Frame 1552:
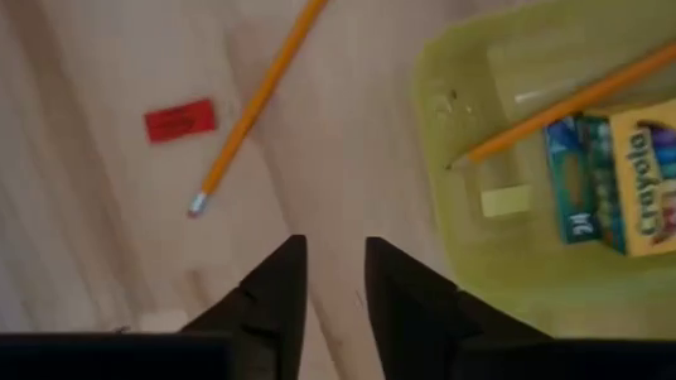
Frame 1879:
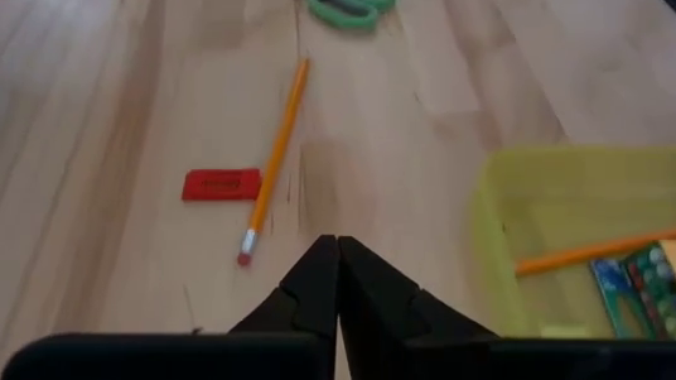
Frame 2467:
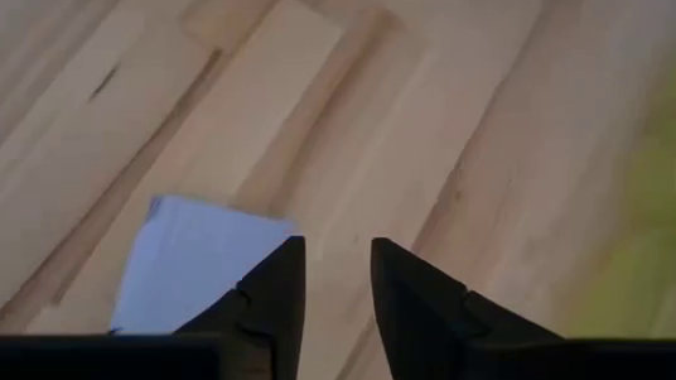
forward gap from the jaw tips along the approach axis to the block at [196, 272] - 7.5 cm.
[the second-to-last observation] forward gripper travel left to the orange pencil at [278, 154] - 17.8 cm.
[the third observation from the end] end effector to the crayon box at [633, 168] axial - 8.5 cm.
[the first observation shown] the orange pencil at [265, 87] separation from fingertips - 16.1 cm.
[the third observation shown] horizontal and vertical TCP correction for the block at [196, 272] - Left by 6.3 cm; down by 5.0 cm.
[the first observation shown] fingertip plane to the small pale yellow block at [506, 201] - 12.1 cm.
